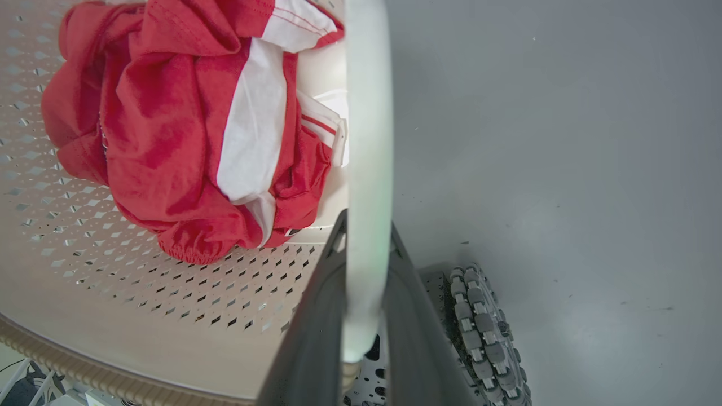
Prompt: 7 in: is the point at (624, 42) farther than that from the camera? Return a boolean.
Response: true

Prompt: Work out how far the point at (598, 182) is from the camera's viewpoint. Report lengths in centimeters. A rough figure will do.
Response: around 38 cm

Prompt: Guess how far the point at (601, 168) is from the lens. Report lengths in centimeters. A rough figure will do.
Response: around 38 cm

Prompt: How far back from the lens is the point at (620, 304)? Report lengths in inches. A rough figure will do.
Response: around 17 in

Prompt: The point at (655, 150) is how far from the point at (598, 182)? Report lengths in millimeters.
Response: around 77 mm

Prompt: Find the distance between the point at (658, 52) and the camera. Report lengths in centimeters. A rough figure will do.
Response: around 32 cm

